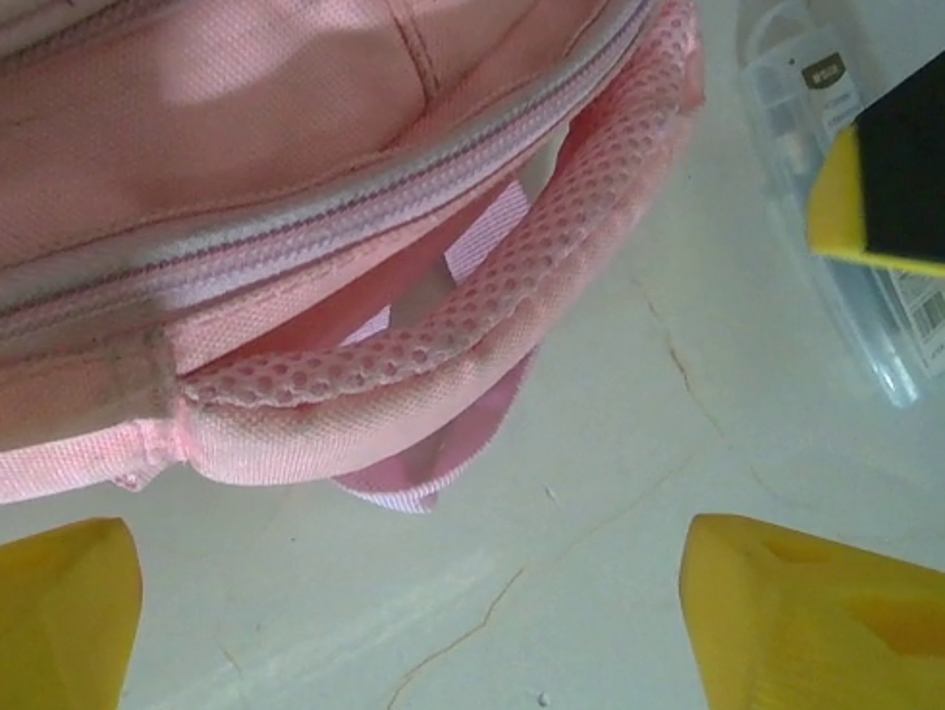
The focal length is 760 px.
[request] Measure how far the pen case @ column 880, row 334 is from the gripper's fingertips.
A. 5 inches B. 9 inches
[reply] B.
